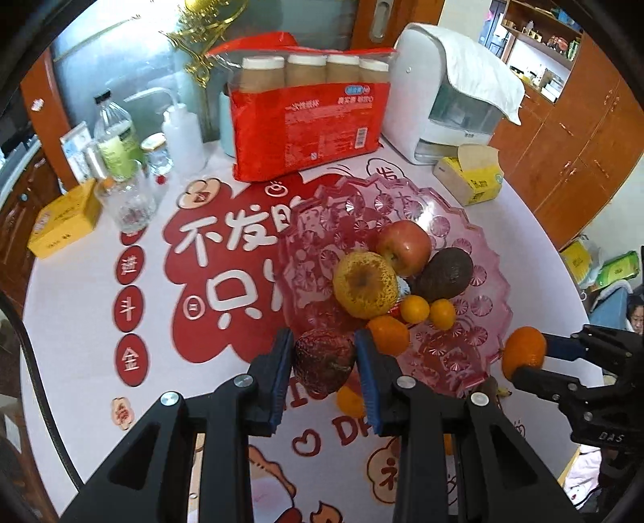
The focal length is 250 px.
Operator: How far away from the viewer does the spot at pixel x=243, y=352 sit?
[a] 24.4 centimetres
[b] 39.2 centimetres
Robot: a
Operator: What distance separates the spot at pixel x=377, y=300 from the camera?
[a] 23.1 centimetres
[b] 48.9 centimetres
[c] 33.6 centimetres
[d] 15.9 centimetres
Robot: a
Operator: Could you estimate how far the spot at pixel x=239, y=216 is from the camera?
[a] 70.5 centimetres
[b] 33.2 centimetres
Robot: b
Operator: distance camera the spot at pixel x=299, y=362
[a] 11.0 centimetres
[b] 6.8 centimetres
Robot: a
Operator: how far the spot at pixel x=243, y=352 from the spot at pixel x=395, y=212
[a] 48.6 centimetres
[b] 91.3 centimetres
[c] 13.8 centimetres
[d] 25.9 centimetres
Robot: d
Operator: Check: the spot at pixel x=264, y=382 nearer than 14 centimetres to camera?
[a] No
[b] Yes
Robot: b
